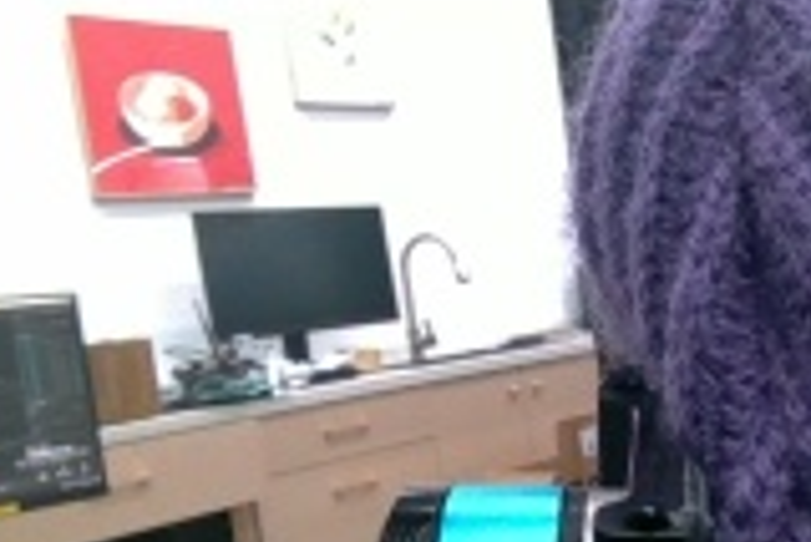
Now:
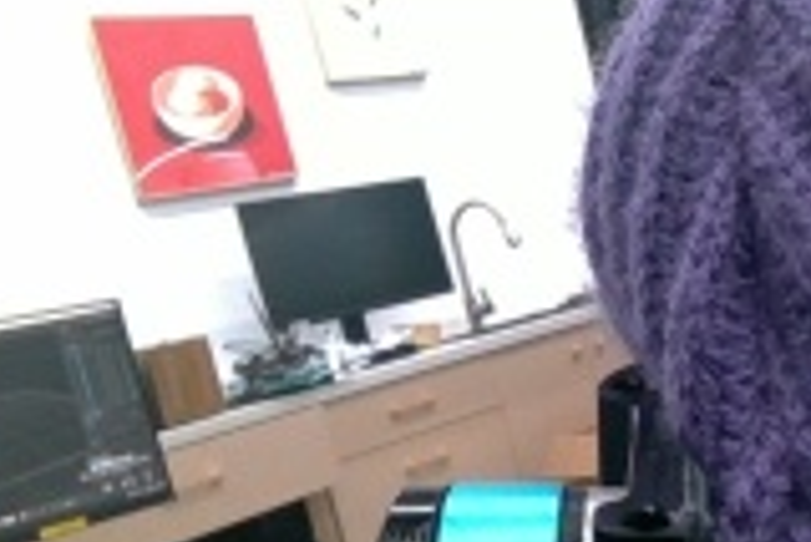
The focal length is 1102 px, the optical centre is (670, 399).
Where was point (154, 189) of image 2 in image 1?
[111, 189]
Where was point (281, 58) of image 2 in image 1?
[252, 75]
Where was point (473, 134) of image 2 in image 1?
[435, 167]
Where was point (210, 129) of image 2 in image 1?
[174, 135]
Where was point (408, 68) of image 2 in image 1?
[376, 98]
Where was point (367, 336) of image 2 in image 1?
[308, 356]
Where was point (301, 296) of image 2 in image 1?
[248, 309]
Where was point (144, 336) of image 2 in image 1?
[91, 333]
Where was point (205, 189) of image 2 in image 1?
[163, 194]
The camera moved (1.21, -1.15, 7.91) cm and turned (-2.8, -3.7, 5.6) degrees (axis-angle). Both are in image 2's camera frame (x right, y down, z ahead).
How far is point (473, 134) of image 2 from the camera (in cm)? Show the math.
Same point in image 1: (435, 167)
Lens distortion: small
Corrected for the turn = (435, 167) rotated by (2.8, 3.7, -5.6) degrees = (482, 134)
Disparity in x = 482 − 473 = 9 px, too small to triangulate
Depth ≈ 365.2 cm
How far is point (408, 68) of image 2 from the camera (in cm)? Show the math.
Same point in image 1: (376, 98)
Lens distortion: small
Corrected for the turn = (376, 98) rotated by (2.8, 3.7, -5.6) degrees = (417, 71)
Disparity in x = 417 − 408 = 9 px, too small to triangulate
Depth ≈ 351.4 cm
